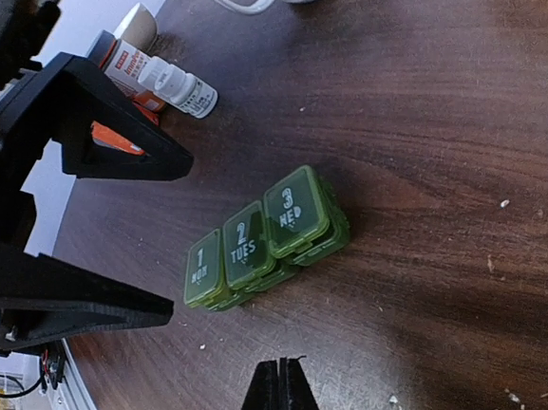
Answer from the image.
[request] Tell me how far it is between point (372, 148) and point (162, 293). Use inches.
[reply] The distance is about 7 in.
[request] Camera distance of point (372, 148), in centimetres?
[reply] 15 cm or so.
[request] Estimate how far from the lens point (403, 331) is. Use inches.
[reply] About 5 in from the camera.
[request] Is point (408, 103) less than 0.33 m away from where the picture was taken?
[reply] Yes.
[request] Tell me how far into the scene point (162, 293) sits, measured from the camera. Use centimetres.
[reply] I'd say 23 cm.
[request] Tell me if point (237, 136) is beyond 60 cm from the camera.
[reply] No.
